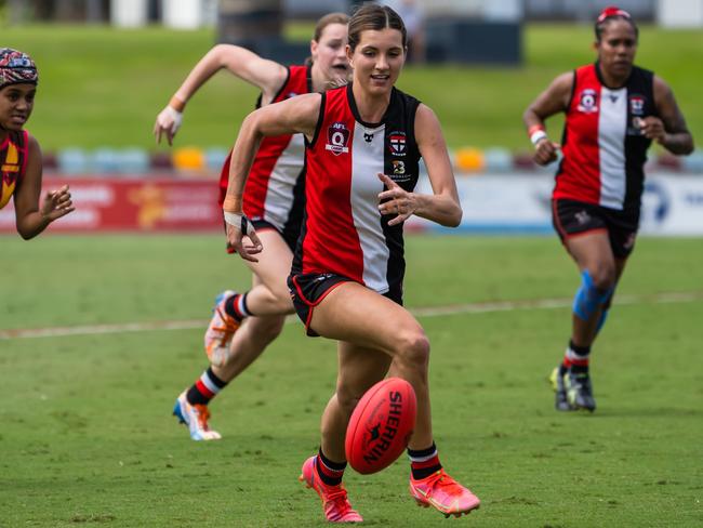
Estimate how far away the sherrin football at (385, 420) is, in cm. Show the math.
Endpoints: (399, 378), (362, 474)
Physical span: about 40.7 cm
Span in the image = sqrt((399 - 362)^2 + (474 - 378)^2) = 103 px
Focal length: about 2960 px
Depth = focal length * physical span / span in the image = 2960 * 40.7 / 103 = 1169.6 cm
